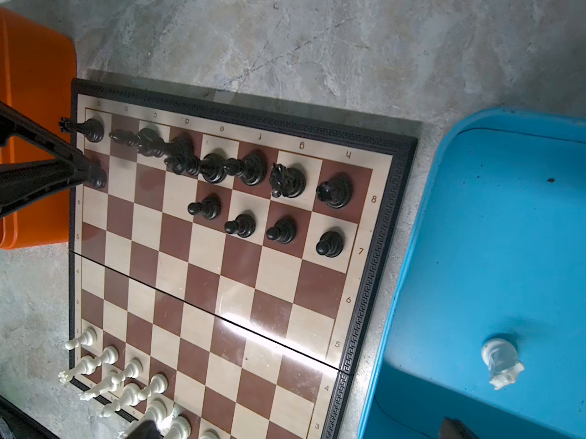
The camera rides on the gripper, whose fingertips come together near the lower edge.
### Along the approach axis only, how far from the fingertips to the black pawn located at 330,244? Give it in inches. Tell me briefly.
4.4 inches in the pointing direction.

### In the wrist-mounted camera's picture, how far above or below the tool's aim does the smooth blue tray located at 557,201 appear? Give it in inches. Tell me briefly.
Moving 1.5 inches up aligns it.

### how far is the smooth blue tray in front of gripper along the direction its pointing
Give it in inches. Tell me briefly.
About 3.9 inches.

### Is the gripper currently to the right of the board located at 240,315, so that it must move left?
yes

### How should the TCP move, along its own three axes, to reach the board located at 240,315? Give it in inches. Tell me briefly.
Move 1.6 inches left, 2.2 inches down and 5.3 inches forward.

